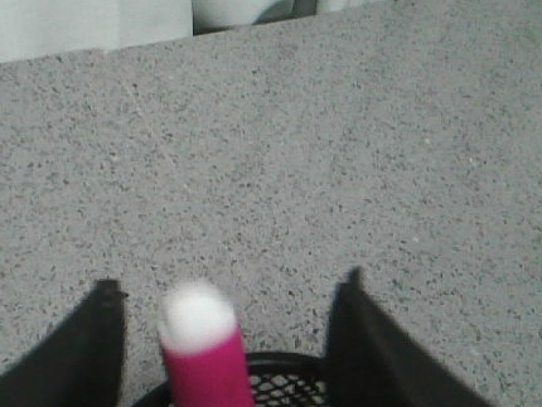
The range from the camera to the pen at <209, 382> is 11.6 cm.
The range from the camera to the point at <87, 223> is 27.1 cm.
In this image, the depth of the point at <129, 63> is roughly 34.8 cm.
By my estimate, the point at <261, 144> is 32.9 cm from the camera.
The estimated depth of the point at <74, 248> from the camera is 26.1 cm.
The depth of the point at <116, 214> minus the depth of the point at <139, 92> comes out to -5.7 cm.
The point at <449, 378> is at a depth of 8.6 cm.
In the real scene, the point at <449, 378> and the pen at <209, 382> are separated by 4.7 cm, point to point.
